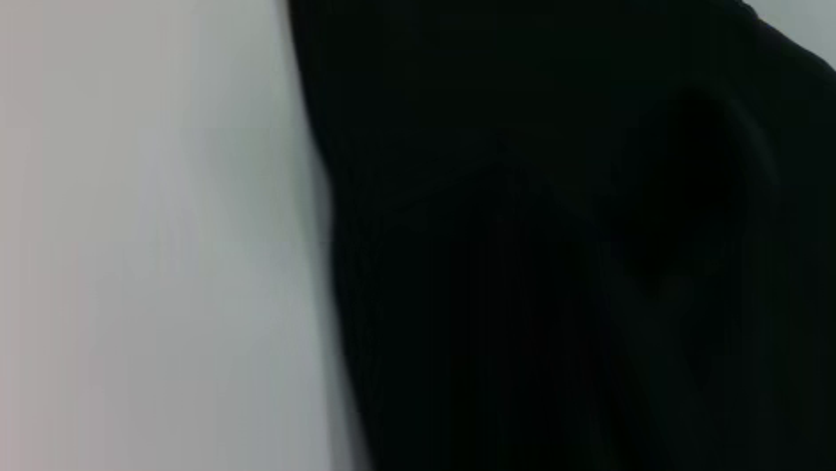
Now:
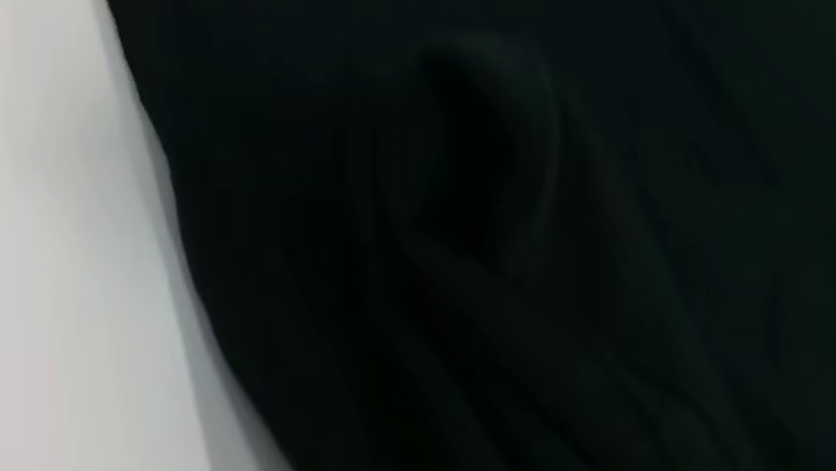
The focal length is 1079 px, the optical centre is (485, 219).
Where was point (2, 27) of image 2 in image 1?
[206, 98]
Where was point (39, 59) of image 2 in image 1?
[232, 130]
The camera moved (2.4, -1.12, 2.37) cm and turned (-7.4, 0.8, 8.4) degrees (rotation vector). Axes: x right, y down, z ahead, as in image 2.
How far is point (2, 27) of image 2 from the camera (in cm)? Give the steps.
Match in image 1: (206, 98)
Lens distortion: small
With the camera's turn undone = (206, 98) rotated by (7.4, -0.8, -8.4) degrees = (158, -1)
Parallax in x = 158 - 2 = 156 px
Pixels from centre = 158 - 485 = -327 px
Depth = (focal length * move right - pixels from centre * move ahead) / parallax = (1079 * 2.4 - (-327) * 2.37) / 156 = (2589.6 - (-774.99)) / 156 = 3364.59 / 156 = 21.6 cm
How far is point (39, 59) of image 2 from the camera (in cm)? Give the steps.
Match in image 1: (232, 130)
Lens distortion: small
With the camera's turn undone = (232, 130) rotated by (7.4, -0.8, -8.4) degrees = (191, 28)
Parallax in x = 191 - 39 = 152 px
Pixels from centre = 191 - 485 = -294 px
Depth = (focal length * move right - pixels from centre * move ahead) / parallax = (1079 * 2.4 - (-294) * 2.37) / 152 = (2589.6 - (-696.78)) / 152 = 3286.38 / 152 = 21.6 cm
